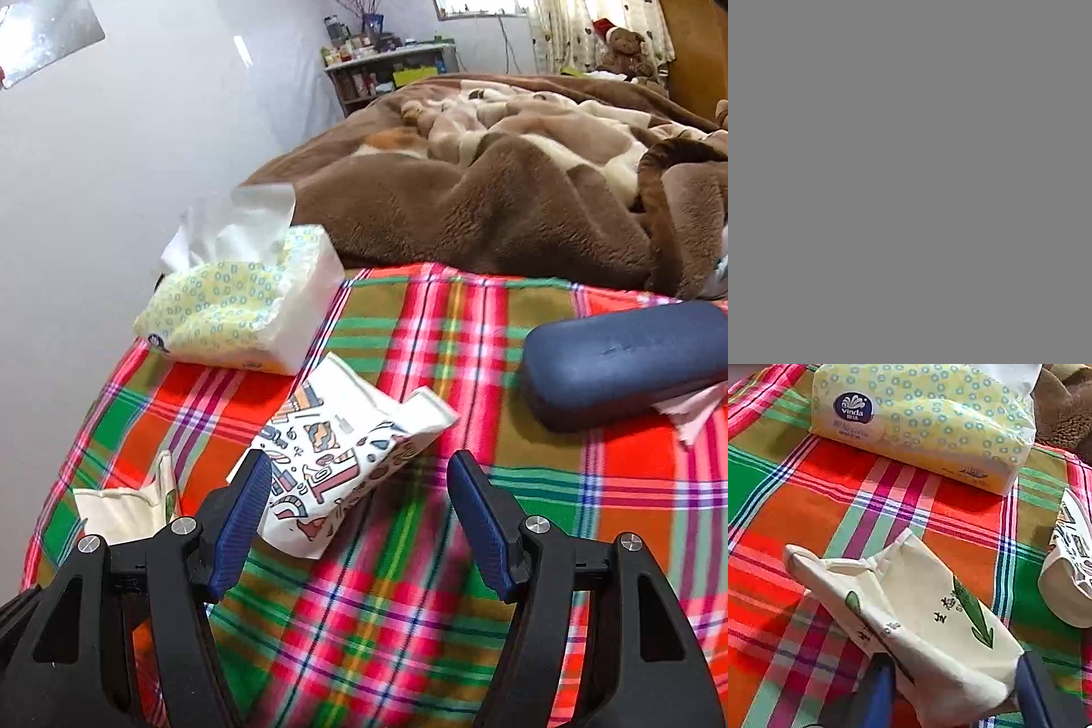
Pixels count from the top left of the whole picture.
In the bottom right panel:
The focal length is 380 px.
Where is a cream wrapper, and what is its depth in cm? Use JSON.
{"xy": [927, 625], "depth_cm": 12.0}
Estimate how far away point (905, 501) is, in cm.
20.9
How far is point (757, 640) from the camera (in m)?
0.132
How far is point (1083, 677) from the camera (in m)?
0.171
